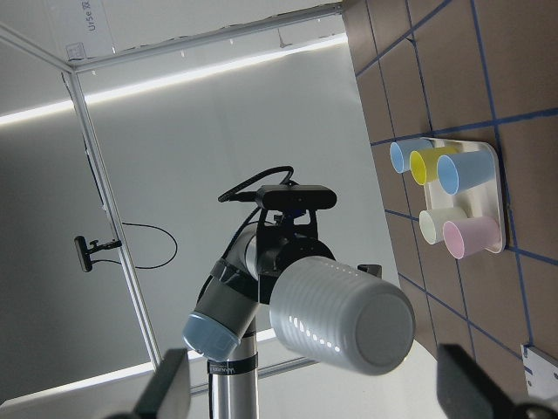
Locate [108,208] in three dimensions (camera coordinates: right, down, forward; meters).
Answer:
(-0.590, -0.005, 1.389)

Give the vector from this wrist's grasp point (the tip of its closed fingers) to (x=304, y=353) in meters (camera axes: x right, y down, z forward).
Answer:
(0.006, 0.046, 0.134)

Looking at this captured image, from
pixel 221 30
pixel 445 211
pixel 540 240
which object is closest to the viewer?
pixel 540 240

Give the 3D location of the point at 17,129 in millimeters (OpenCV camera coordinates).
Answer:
(-1406, -428, 2159)

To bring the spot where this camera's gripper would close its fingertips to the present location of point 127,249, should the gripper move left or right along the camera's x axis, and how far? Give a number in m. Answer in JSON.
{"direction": "left", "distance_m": 0.549}

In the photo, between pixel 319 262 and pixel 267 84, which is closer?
pixel 319 262

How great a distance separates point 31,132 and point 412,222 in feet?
6.64

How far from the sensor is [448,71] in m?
0.82

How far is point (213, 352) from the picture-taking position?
1.597 ft

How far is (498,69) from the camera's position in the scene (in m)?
0.67

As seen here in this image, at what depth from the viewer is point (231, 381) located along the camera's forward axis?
0.58 m

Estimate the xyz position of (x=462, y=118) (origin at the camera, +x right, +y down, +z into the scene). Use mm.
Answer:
(364, -183, 812)

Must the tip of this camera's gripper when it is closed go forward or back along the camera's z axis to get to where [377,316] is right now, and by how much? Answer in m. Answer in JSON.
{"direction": "forward", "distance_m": 0.112}

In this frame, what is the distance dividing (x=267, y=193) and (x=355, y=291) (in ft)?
0.54

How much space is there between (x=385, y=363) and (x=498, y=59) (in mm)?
597

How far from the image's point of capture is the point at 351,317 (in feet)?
0.87

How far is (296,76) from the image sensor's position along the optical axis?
215.9 cm

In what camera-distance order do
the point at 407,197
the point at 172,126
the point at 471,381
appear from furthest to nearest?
the point at 172,126
the point at 407,197
the point at 471,381

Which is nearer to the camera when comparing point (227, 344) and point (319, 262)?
point (319, 262)

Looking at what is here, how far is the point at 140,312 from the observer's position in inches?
56.69

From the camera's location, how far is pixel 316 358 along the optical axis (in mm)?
287

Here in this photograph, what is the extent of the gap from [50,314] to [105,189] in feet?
4.41

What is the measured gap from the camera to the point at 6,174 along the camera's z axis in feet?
7.18

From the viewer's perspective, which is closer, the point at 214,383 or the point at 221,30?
the point at 214,383

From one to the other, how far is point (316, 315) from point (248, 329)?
12.25 inches

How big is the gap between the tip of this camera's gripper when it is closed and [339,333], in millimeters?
109

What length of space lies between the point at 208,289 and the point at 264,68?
1.84 m
